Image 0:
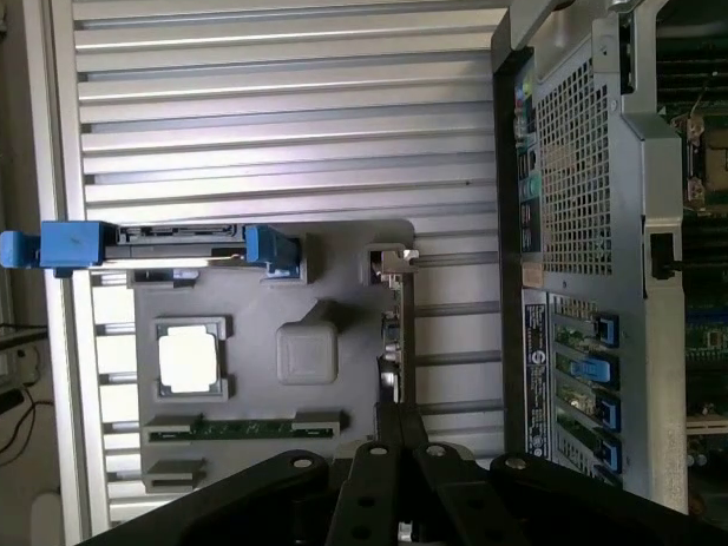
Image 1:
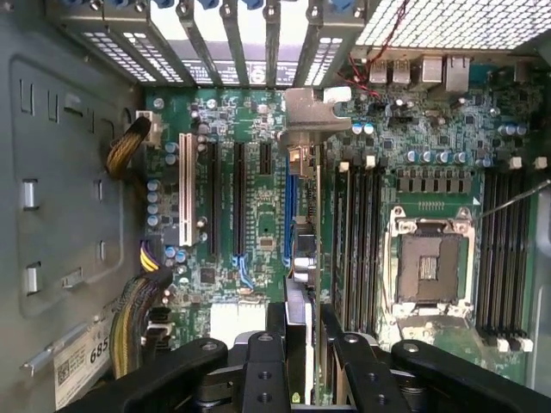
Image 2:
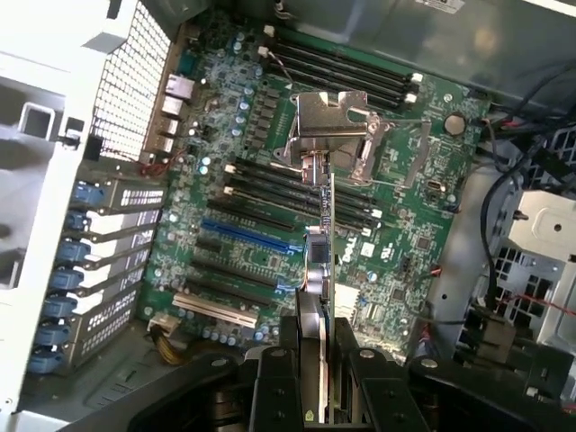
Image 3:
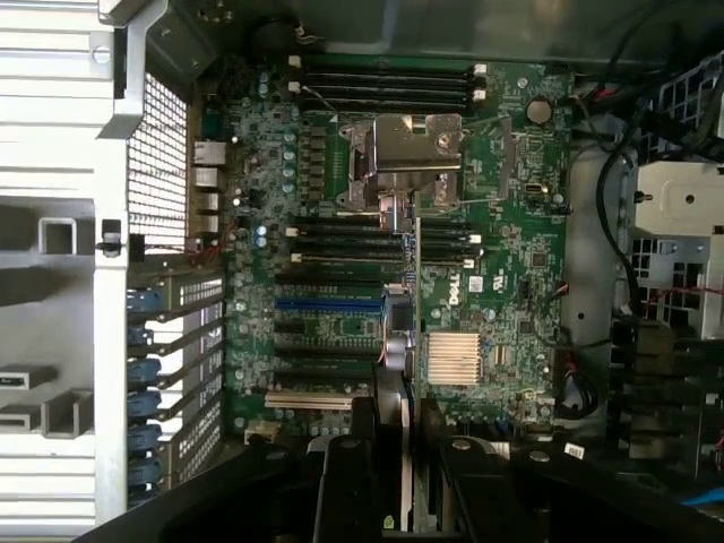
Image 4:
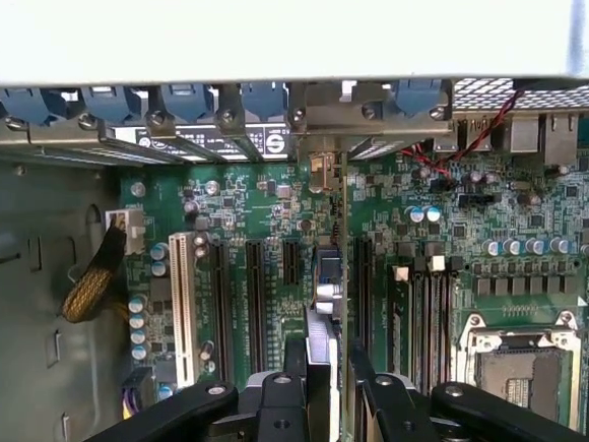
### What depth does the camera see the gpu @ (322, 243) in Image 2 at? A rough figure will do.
0.15 m

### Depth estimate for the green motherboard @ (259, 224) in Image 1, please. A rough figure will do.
0.27 m

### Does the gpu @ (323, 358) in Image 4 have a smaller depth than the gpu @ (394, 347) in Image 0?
yes

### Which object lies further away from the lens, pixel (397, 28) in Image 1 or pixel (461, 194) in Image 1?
pixel (461, 194) in Image 1

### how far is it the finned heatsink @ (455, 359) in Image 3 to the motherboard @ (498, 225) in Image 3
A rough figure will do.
0.12 m

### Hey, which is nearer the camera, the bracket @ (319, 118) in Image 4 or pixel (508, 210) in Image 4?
the bracket @ (319, 118) in Image 4

